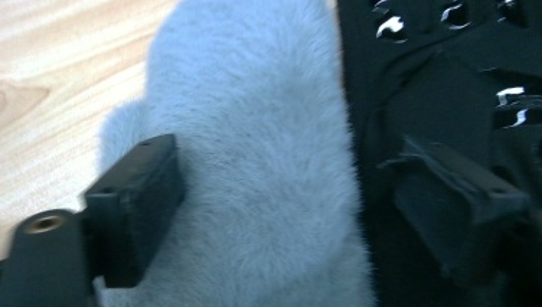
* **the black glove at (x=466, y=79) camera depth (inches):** 4.9
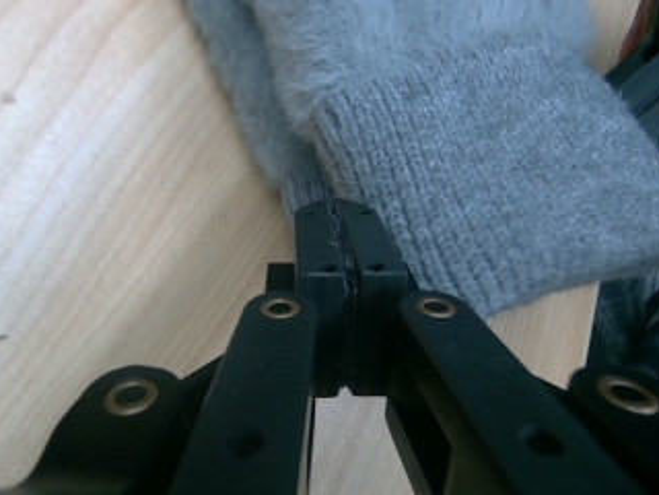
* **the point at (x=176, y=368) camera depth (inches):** 5.1
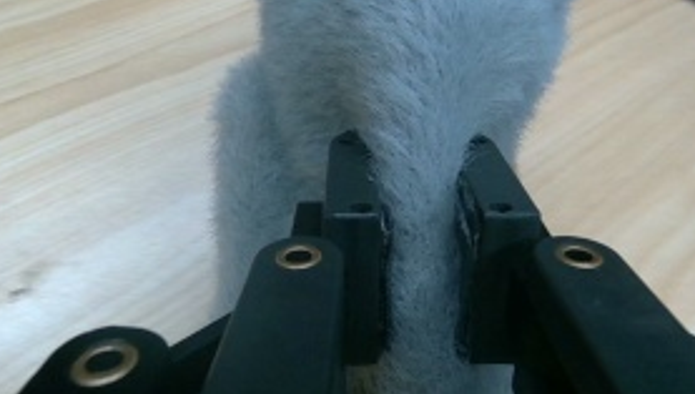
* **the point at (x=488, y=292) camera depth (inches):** 3.4
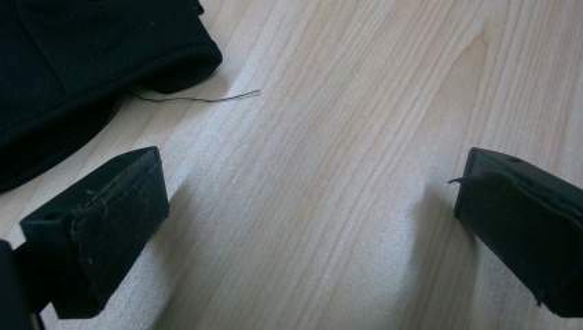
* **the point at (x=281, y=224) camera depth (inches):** 3.7
